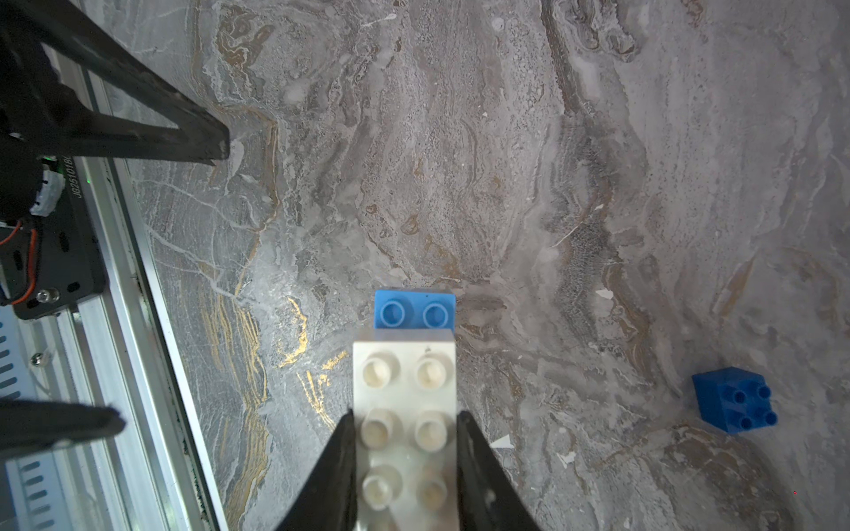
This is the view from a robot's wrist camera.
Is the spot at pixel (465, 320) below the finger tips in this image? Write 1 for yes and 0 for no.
0.
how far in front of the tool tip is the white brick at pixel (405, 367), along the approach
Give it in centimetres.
I'd say 0.6 centimetres.
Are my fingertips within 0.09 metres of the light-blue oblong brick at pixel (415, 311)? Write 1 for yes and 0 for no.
1
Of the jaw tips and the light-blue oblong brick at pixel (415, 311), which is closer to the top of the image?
The light-blue oblong brick at pixel (415, 311) is nearer the top of the image than the jaw tips.
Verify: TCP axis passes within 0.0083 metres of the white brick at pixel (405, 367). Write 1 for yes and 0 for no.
0
